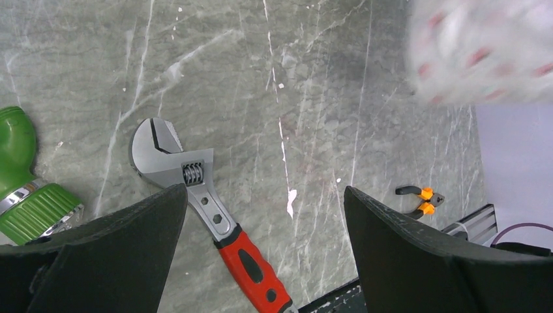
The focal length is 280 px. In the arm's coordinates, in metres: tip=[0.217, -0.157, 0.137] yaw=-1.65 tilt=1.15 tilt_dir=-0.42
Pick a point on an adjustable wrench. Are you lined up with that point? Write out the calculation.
Adjustable wrench: at (169, 166)
Where the gripper would land if lowered vertically: (183, 193)
Gap right in the picture ≈ -0.018 m
Gap up in the picture ≈ 0.021 m
Picture right, in the arm's axes = (cos(yaw), sin(yaw)) = (cos(-1.65), sin(-1.65)) = (-0.079, -0.997)
Picture up, in the arm's axes = (-sin(yaw), cos(yaw)) = (0.997, -0.079)
Move = gap right × picture right + gap up × picture up = -0.018 × (-0.079, -0.997) + 0.021 × (0.997, -0.079) = (0.022, 0.016) m
Goal = tip + move = (0.217, -0.157) + (0.022, 0.016) = (0.239, -0.141) m
Distance to move = √(0.022² + 0.016²) = 0.027 m
Lined up (within 0.02 m)? 0.027 ≥ 0.02, so no
